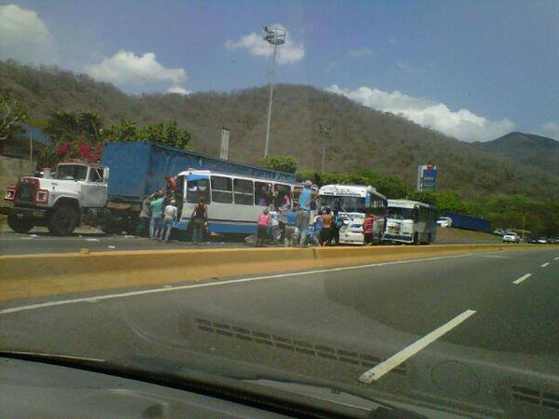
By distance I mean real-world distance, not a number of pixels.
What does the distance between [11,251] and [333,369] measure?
9.76 m

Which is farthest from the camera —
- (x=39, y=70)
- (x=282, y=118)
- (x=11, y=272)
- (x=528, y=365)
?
(x=282, y=118)

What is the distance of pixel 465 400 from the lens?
4.44 meters

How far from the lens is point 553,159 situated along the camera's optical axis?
255 feet

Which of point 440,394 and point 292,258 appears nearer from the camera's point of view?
point 440,394

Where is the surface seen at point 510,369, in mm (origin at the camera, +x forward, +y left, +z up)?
(5742, -2363, -1636)

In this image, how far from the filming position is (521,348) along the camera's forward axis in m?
6.73

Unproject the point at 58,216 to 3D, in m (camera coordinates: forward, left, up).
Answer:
(17.99, 7.11, -0.21)

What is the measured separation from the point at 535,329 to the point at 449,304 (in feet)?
6.67

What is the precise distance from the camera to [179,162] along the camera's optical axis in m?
22.6

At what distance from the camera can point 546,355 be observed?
6465 mm

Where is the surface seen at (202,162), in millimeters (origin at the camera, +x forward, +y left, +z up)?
(23152, 3204, 1931)

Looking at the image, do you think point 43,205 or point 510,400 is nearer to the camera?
point 510,400

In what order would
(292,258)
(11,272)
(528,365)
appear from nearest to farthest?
(528,365) < (11,272) < (292,258)

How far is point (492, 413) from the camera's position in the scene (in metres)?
4.08

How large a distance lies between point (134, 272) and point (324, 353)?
14.4 feet

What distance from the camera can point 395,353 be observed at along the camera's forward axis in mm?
6084

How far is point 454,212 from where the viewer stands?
7752 centimetres

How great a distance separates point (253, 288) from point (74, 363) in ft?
20.2

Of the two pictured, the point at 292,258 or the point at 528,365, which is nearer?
the point at 528,365

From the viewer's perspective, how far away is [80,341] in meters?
5.62

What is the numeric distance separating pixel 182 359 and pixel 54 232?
582 inches

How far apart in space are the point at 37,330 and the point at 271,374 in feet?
10.2
